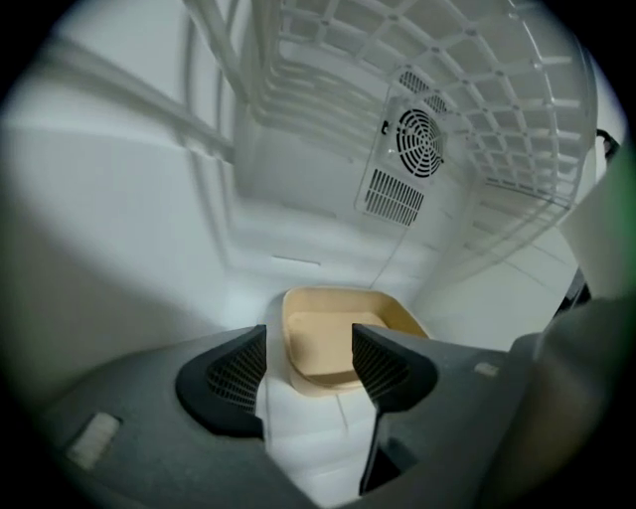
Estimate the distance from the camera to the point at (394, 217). 17.4 centimeters
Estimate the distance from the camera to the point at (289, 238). 15.8 centimeters
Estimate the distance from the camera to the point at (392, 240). 19.0 centimeters
